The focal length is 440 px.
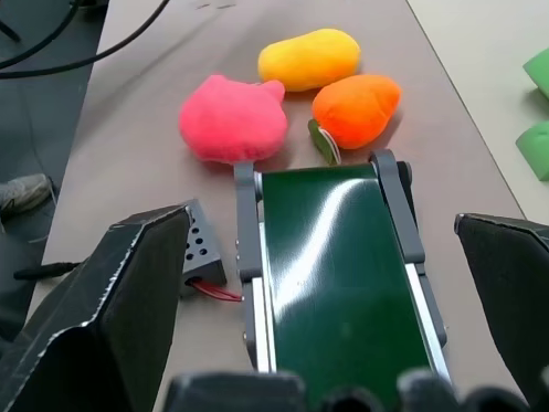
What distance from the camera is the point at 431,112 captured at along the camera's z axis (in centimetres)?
42.5

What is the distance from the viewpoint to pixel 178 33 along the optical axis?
1.651ft

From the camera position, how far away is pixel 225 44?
49.1 centimetres

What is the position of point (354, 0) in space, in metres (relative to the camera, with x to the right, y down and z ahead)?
(0.102, -0.265, 0.551)

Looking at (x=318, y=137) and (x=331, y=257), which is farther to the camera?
(x=318, y=137)

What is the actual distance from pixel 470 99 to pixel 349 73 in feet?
0.416

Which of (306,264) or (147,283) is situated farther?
(306,264)

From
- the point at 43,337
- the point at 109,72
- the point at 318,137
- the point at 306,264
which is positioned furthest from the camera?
the point at 109,72

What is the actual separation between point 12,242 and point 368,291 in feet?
1.123

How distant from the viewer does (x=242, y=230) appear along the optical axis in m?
0.278

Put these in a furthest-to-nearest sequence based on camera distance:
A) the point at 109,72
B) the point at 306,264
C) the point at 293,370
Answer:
the point at 109,72 → the point at 306,264 → the point at 293,370

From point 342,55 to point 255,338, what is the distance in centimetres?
29.5

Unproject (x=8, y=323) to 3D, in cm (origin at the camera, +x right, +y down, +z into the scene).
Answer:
(-23.1, 10.2, 38.8)

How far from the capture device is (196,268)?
301 millimetres

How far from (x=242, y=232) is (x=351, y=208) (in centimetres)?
7.4

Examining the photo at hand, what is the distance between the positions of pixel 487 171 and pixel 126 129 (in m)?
0.335

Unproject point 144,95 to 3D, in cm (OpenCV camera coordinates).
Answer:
(-13.2, -11.3, 44.6)

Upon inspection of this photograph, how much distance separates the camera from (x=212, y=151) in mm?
355

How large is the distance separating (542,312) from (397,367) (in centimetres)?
16.8

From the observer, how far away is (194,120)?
14.21 inches

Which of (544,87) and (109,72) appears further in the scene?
(109,72)

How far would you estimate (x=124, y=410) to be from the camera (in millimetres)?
66

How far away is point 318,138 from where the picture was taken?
1.235ft
